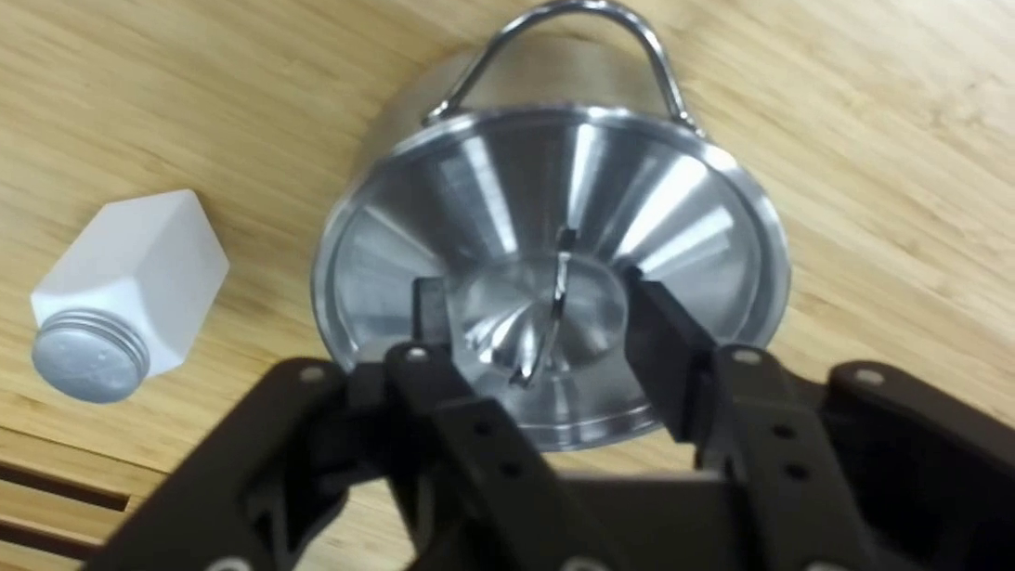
Query: Relative to the silver lid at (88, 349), is the camera's pointing error a rightward one?
Result: yes
Query: If the silver lid were pushed a little toward the right edge of the frame, would it get farther from the centre?
Result: no
